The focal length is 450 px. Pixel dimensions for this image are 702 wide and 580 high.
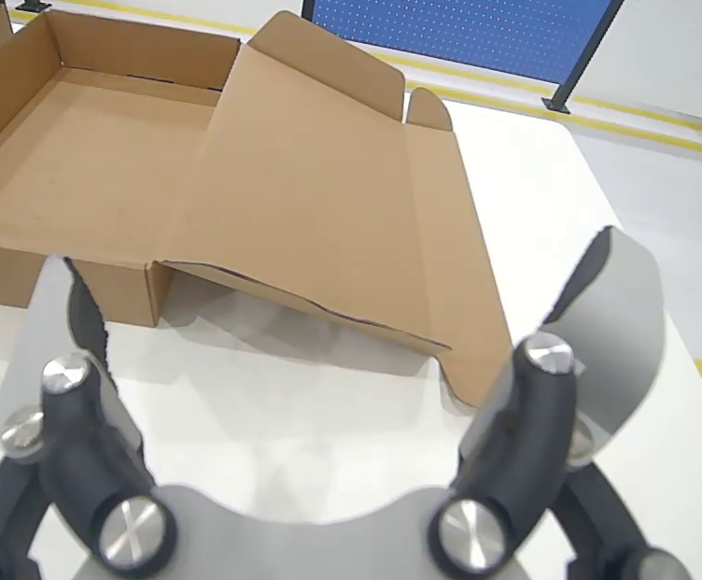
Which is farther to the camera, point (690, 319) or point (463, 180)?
point (690, 319)

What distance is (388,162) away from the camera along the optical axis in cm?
44.4

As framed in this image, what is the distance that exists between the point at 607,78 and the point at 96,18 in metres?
2.644

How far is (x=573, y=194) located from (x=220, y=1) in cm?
227.3

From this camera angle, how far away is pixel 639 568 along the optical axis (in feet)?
0.231

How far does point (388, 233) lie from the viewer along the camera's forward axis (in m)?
0.372

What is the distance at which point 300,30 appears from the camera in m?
0.442

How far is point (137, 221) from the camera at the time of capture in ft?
1.150

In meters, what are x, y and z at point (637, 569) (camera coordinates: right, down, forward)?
(0.042, 0.041, 0.071)

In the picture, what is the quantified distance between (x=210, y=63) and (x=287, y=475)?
0.419 meters

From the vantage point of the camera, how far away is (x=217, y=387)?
0.955ft

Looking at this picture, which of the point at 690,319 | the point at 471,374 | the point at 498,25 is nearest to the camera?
the point at 471,374

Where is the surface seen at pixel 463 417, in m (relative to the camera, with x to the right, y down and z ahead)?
(0.075, 0.085, 0.320)

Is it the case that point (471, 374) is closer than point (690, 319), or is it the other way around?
point (471, 374)

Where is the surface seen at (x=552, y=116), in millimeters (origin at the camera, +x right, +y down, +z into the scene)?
(1047, -894, 2297)

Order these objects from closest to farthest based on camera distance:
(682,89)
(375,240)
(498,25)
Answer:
(375,240) < (498,25) < (682,89)

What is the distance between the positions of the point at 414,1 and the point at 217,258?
232.7cm

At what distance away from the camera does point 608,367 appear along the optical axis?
86 mm

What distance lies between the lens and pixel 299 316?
336mm

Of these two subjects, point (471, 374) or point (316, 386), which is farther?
point (471, 374)

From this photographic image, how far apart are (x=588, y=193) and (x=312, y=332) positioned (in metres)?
0.376

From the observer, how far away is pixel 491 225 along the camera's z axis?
17.54 inches

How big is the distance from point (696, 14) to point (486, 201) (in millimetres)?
2501
